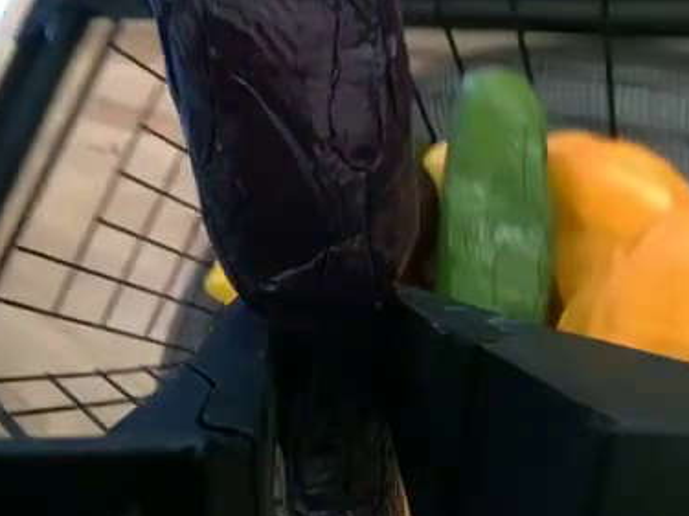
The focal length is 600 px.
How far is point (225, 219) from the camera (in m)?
0.084
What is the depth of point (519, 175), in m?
0.198
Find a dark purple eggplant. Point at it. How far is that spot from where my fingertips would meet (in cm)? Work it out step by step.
Where the fingertips would meet: pixel (324, 312), depth ≈ 10.9 cm
Dark purple eggplant: pixel (289, 120), depth ≈ 7.8 cm
Ahead = object depth − fingertip depth = 7.8 − 10.9 = -3.1 cm
Right of the fingertips ≈ -0.8 cm
Down from the fingertips ≈ -3.0 cm
Total distance = √(ahead² + right² + down²) = √((-3.1)² + (-0.8)² + (-3.0)²) = 4.4 cm
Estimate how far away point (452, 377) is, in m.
0.066
